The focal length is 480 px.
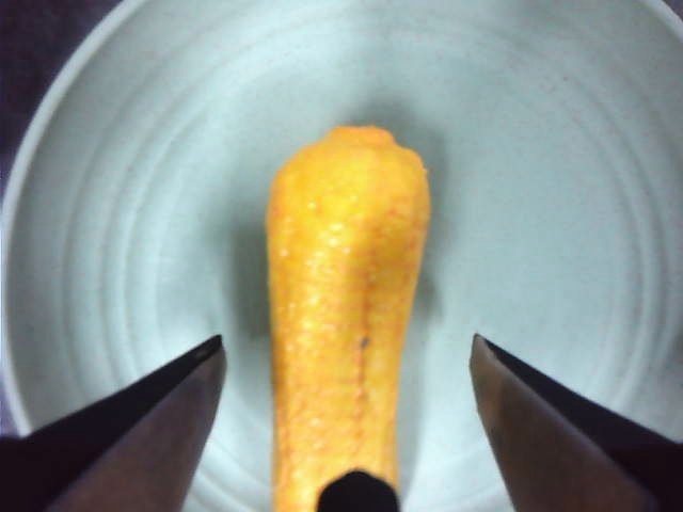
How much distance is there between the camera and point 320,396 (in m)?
0.113

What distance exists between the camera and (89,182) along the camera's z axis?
12.7 cm

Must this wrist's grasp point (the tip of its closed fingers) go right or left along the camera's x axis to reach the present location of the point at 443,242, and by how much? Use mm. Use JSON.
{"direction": "right", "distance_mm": 29}

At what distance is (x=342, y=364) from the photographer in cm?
11.2

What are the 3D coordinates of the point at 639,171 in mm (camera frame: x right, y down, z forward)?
(84, -24, 140)

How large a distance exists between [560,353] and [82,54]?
0.156m

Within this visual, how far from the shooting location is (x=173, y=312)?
0.144 m

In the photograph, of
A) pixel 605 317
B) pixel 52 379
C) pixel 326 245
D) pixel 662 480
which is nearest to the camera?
pixel 662 480

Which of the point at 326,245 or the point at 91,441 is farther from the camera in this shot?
the point at 326,245

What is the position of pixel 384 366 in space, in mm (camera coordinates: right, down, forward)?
(8, 26, 113)

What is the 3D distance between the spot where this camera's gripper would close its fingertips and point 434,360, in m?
0.033

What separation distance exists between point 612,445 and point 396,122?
98 mm

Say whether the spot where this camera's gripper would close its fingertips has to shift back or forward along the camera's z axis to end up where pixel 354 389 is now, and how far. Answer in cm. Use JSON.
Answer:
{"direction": "back", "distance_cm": 2.1}

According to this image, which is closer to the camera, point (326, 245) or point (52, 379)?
point (326, 245)

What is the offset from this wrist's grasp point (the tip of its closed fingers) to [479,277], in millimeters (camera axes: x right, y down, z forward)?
(40, -19, 15)

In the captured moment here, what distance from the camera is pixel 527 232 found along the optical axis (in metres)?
0.147

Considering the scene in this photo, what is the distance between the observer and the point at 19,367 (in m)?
0.122

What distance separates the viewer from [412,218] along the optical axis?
0.357ft

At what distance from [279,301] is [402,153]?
0.046 m

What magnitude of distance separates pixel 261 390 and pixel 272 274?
0.162ft

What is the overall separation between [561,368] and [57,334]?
0.148 meters

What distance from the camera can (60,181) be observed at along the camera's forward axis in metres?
0.122

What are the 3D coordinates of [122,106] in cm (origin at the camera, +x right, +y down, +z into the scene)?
(-5.8, -3.8, 12.4)

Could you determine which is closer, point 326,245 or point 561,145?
point 326,245

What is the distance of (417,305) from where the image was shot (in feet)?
0.488

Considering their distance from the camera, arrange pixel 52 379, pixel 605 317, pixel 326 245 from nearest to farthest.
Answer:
pixel 326 245 < pixel 52 379 < pixel 605 317

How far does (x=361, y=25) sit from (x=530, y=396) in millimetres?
102
